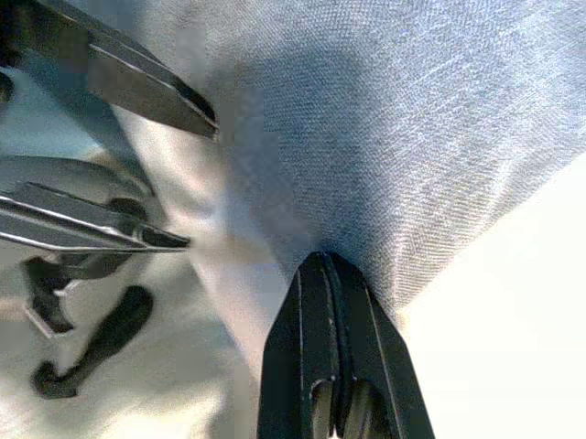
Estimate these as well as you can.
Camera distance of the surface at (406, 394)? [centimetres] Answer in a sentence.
The surface at (406, 394) has a depth from the camera of 6.3 cm.
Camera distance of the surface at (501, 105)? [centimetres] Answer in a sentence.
The surface at (501, 105) has a depth from the camera of 9.0 cm.
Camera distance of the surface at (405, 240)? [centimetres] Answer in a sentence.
The surface at (405, 240) has a depth from the camera of 8.7 cm.
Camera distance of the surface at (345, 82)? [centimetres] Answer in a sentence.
The surface at (345, 82) has a depth from the camera of 9.1 cm.
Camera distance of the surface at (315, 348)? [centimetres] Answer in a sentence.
The surface at (315, 348) has a depth from the camera of 6.8 cm.
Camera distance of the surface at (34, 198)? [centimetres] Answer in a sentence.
The surface at (34, 198) has a depth from the camera of 10.8 cm.
